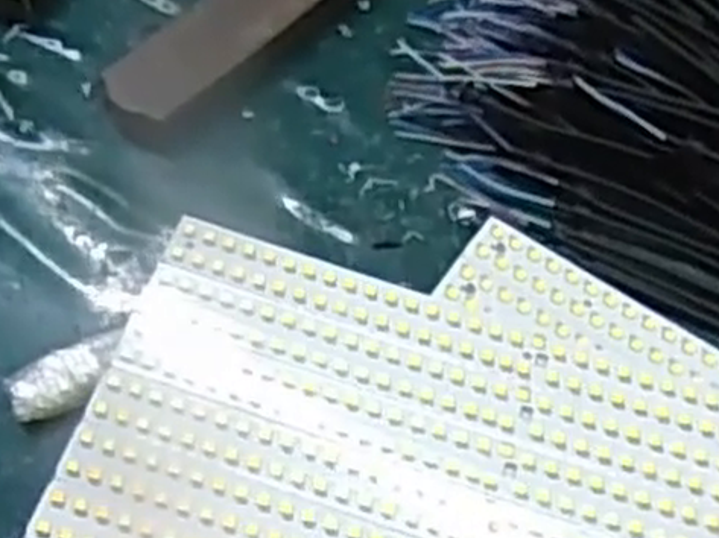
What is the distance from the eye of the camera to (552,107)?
420 mm

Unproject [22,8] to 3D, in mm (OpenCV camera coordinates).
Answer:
(-133, -103, 461)

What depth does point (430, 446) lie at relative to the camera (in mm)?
334

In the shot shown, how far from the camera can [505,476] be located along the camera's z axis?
33.1 centimetres

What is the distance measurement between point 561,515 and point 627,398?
0.042 m

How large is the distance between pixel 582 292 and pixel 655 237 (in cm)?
6.5

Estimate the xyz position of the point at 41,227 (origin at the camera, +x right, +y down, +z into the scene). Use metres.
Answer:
(-0.114, -0.015, 0.420)

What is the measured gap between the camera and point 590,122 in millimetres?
417

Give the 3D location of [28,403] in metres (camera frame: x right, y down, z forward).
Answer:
(-0.105, 0.043, 0.373)

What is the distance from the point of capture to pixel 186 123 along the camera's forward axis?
1.436ft

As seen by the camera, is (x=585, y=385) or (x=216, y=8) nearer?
(x=585, y=385)

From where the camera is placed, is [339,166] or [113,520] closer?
[113,520]

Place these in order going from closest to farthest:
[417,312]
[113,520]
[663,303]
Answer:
[113,520]
[417,312]
[663,303]

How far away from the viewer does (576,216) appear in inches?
16.38

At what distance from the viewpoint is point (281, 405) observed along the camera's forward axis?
337 mm

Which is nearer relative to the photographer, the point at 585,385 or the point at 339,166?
the point at 585,385

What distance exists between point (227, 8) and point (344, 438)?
19.1cm

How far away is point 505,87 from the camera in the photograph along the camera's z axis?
0.421 meters

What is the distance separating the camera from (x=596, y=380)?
34.7 cm

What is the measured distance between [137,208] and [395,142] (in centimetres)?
9.8

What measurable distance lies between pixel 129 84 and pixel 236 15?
0.160 ft

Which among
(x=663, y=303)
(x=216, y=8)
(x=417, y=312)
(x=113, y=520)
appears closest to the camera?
(x=113, y=520)

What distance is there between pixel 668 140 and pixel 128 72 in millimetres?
196
